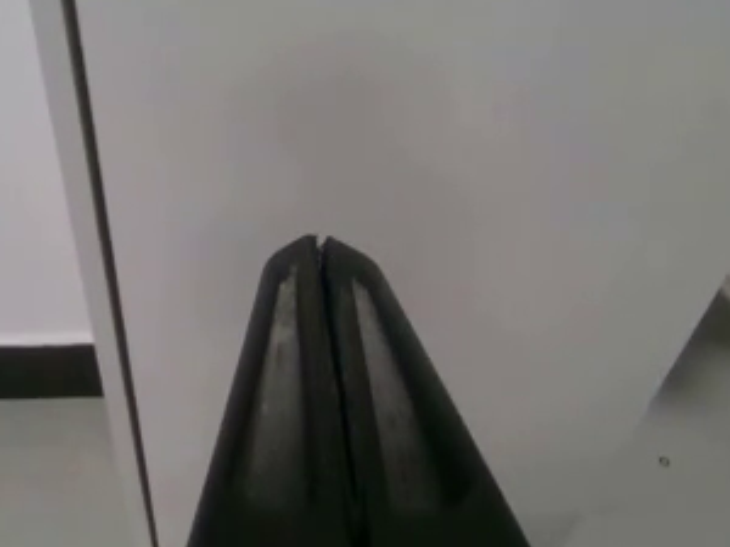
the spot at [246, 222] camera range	267 millimeters.
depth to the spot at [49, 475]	670 millimeters.
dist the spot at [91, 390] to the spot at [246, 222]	516 millimeters.
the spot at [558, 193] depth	286 millimeters.
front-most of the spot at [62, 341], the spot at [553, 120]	The spot at [553, 120].
